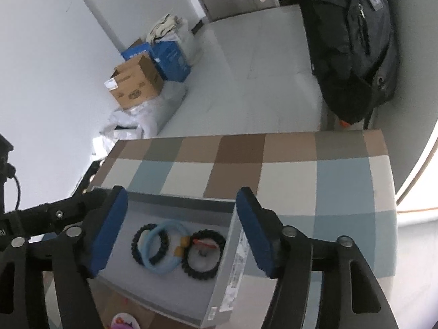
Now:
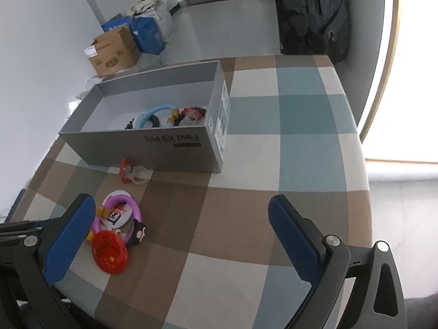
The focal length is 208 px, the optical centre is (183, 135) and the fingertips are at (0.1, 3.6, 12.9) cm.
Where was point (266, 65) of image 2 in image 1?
[304, 154]
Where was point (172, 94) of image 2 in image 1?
[185, 214]
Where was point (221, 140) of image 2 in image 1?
[232, 297]
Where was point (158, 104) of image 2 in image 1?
[169, 217]
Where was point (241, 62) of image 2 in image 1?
[272, 142]
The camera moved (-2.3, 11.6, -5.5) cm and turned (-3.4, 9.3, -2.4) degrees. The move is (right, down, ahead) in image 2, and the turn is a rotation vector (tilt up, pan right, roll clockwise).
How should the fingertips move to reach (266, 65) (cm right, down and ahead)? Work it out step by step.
In image 1: (304, 154)
Lens distortion: too large to triangulate
Depth by eye: about 27.7 cm
Right of the camera: about 12.3 cm
Down from the camera: about -10.4 cm
Offset = (right, down, depth) - fingertips = (12.3, -10.4, 27.7) - (0.1, 3.6, 12.9) = (12.2, -14.0, 14.8) cm
Between the fingers? no
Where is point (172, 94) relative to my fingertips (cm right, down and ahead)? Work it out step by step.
In image 1: (185, 214)
Lens distortion: small
Corrected for the turn = (185, 214) rotated by (3.4, -9.3, 2.4) degrees = (148, 200)
Shift in y = 200 - 94 = 106 px
Pixels from centre = 200 - 135 = 65 px
Depth = (focal length * move down - pixels from centre * move ahead) / shift = (208 * 11.6 - 65 * (-5.5)) / 106 = (2412.8 - (-357.5)) / 106 = 2770.3 / 106 = 26.1 cm
Right of the camera = (x - centre x) * depth / focal length = (172 - 183) * 26.1 / 208 = -1.4 cm
Down from the camera = (y - centre y) * depth / focal length = (94 - 135) * 26.1 / 208 = -5.1 cm
Offset = (right, down, depth) - fingertips = (-1.4, -5.1, 26.1) - (0.1, 3.6, 12.9) = (-1.5, -8.7, 13.2) cm
Between the fingers? no
